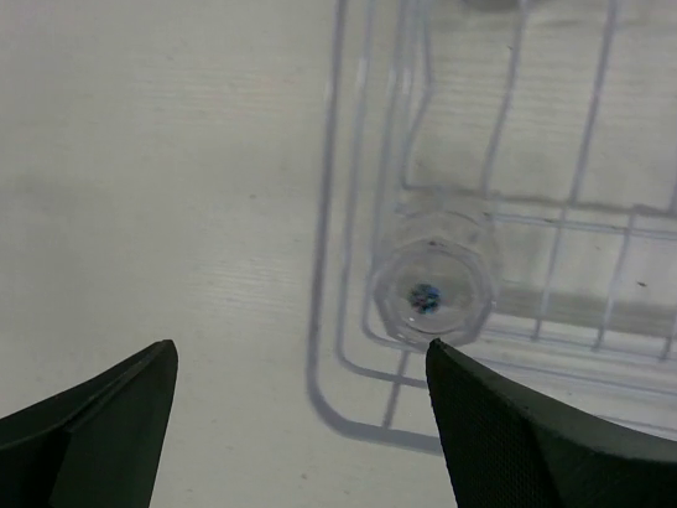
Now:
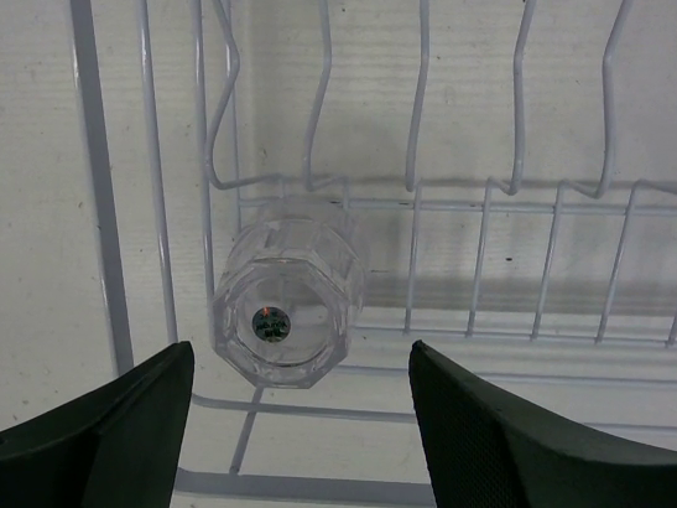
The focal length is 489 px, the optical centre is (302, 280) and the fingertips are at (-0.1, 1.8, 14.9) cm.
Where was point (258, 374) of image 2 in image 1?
[405, 338]
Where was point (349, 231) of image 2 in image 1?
[492, 241]
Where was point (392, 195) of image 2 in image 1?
[539, 213]
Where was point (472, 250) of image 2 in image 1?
[606, 272]
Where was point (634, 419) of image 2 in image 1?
out of view
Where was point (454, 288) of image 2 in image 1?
[585, 305]
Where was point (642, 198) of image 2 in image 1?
out of view
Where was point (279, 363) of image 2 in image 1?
[423, 331]
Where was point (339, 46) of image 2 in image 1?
[503, 79]
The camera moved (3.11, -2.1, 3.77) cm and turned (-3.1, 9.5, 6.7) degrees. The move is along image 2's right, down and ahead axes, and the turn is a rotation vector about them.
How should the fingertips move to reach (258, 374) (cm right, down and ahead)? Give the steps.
In image 1: (405, 338)
Lens distortion: small
Without the rotation = (405, 338) rotated by (3.1, -9.5, -6.7) degrees = (327, 303)
Shift in y = 303 - 374 = -71 px
Pixels from centre = 303 - 280 = 23 px
Depth = (focal length * move down - pixels from centre * move ahead) / shift = (489 * (-2.1) - 23 * 3.77) / (-71) = (-1026.9 - 86.71) / (-71) = -1113.61 / (-71) = 15.7 cm
Right of the camera = (x - centre x) * depth / focal length = (258 - 302) * 15.7 / 489 = -1.4 cm
Down from the camera = (y - centre y) * depth / focal length = (374 - 280) * 15.7 / 489 = 3.0 cm
Offset = (right, down, depth) - fingertips = (-1.4, 3.0, 15.7) - (-0.1, 1.8, 14.9) = (-1.3, 1.2, 0.8) cm
Is that point where the fingertips would close? maybe
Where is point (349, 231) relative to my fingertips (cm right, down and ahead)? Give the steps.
In image 1: (492, 241)
Lens distortion: small
Without the rotation = (492, 241) rotated by (3.1, -9.5, -6.7) degrees = (398, 200)
Shift in x = 398 - 349 = 49 px
Pixels from centre = 398 - 302 = 96 px
Depth = (focal length * move right - pixels from centre * move ahead) / shift = (489 * 3.11 - 96 * 3.77) / 49 = (1520.79 - 361.92) / 49 = 1158.87 / 49 = 23.7 cm
Right of the camera = (x - centre x) * depth / focal length = (349 - 302) * 23.7 / 489 = 2.3 cm
Down from the camera = (y - centre y) * depth / focal length = (231 - 280) * 23.7 / 489 = -2.4 cm
Offset = (right, down, depth) - fingertips = (2.3, -2.4, 23.7) - (-0.1, 1.8, 14.9) = (2.4, -4.2, 8.8) cm
Is that point where the fingertips would close? no
